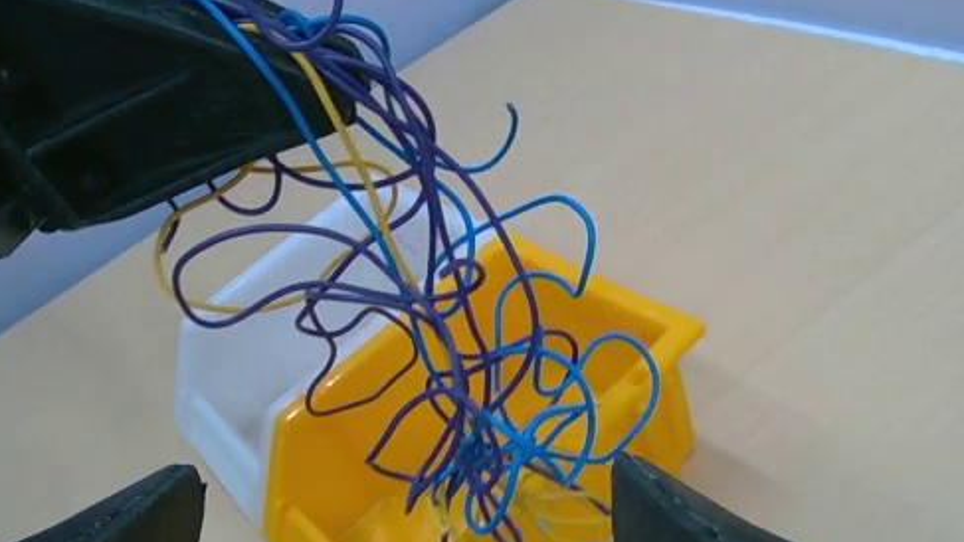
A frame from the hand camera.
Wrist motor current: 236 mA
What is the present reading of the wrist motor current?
The wrist motor current is 236 mA.
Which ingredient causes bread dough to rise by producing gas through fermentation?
Yeast.
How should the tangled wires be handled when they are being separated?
Gently, without pulling the knots tighter.
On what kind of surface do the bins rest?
They rest on a smooth, light tan surface.
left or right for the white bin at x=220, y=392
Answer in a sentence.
The lateral correction needed for the white bin at x=220, y=392 is to the left.
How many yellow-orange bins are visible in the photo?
There is one yellow-orange bin.
